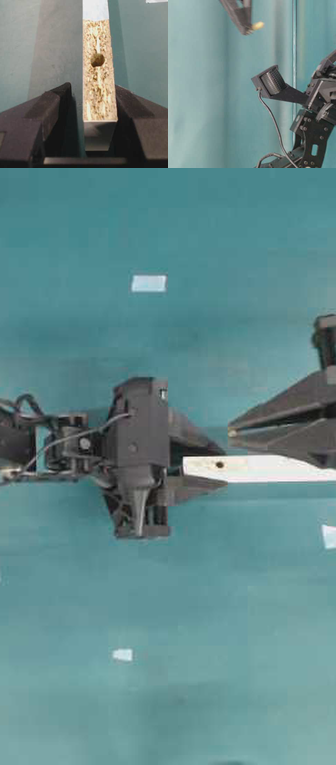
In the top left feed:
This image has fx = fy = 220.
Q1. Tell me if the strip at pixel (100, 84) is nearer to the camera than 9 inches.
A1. yes

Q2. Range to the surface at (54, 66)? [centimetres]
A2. 15.6 centimetres

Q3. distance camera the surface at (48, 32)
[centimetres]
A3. 17.0 centimetres

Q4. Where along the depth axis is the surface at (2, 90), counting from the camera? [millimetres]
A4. 147 millimetres

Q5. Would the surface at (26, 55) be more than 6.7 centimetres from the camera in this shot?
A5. yes

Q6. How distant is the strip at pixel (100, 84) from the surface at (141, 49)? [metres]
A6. 0.074 metres

